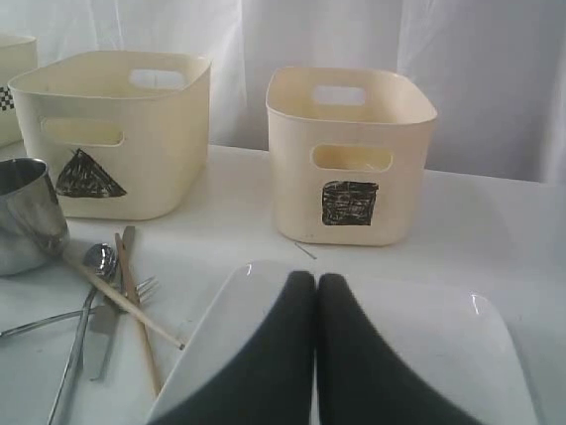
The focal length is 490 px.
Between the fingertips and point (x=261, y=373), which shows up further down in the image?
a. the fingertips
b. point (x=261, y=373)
b

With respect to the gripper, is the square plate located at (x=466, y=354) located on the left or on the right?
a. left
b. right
b

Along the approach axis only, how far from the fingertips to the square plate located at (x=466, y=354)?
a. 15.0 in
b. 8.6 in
b

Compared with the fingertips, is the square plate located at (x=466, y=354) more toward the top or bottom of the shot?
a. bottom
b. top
a

